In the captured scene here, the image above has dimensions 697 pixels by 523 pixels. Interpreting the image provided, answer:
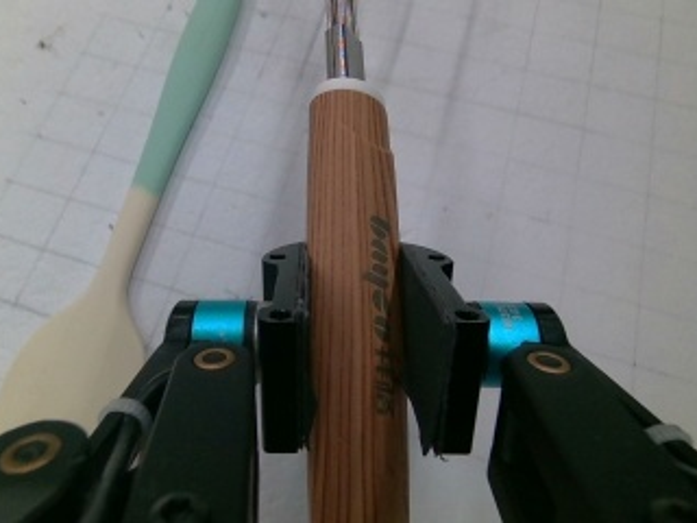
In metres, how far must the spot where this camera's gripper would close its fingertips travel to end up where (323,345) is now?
0.04

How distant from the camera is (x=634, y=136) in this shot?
17.6 centimetres

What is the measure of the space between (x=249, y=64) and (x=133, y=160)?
0.06 metres

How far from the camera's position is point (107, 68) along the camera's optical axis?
17.5 cm

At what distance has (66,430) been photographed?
5.5 centimetres

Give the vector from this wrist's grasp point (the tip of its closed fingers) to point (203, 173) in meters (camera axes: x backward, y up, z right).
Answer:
(-0.048, 0.038, -0.051)

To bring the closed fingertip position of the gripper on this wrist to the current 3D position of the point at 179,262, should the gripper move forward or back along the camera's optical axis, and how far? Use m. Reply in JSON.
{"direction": "forward", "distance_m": 0.037}

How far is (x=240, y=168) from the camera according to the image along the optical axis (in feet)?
0.54

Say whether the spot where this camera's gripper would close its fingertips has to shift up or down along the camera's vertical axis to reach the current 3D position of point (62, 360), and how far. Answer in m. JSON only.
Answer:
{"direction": "down", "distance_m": 0.023}

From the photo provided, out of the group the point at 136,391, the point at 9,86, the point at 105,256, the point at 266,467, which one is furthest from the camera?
the point at 9,86

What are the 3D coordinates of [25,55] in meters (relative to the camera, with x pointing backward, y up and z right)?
(-0.175, 0.082, -0.128)

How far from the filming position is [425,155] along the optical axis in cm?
16.9

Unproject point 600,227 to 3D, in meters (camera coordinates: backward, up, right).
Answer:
(-0.164, 0.011, 0.083)

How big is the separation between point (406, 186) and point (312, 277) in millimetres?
91

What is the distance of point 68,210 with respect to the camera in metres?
0.15

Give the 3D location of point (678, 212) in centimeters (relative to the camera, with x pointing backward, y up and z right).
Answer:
(-16.8, 1.6, 11.0)

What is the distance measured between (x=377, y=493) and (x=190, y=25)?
0.18 metres

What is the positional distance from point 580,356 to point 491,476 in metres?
0.02

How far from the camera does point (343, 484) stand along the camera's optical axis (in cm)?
6.9

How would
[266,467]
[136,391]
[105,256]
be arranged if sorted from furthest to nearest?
[105,256], [266,467], [136,391]

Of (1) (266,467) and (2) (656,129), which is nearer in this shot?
(1) (266,467)

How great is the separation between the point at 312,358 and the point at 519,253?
10.4 cm

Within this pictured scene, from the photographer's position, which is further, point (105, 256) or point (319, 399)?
point (105, 256)

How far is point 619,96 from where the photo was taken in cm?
18.2

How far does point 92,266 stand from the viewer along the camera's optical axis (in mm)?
149

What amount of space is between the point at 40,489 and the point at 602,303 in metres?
0.16
